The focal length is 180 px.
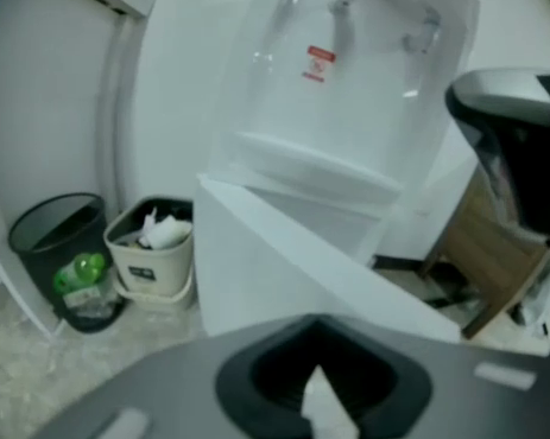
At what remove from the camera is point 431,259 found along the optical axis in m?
0.697

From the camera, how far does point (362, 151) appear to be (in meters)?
0.212

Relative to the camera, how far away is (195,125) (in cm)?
44.2

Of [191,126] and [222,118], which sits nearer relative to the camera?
[222,118]

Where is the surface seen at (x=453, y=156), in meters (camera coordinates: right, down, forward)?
(0.709, -0.278, 0.487)

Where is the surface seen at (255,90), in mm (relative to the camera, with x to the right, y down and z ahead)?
(-27, -144, 181)

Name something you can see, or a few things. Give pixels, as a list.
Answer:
- door (291, 279)

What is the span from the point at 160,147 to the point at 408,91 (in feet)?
1.885

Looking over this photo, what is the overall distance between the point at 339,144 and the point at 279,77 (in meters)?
0.108

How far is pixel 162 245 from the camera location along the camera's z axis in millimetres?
375

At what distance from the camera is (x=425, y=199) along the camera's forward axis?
0.584m

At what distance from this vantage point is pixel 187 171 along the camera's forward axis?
0.496 m

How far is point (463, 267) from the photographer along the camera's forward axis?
1.666 ft

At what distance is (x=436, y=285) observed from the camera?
699mm

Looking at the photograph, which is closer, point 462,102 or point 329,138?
point 462,102

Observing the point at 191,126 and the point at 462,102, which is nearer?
the point at 462,102

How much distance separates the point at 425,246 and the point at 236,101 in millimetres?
996

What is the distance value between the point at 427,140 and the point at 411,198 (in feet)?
0.294
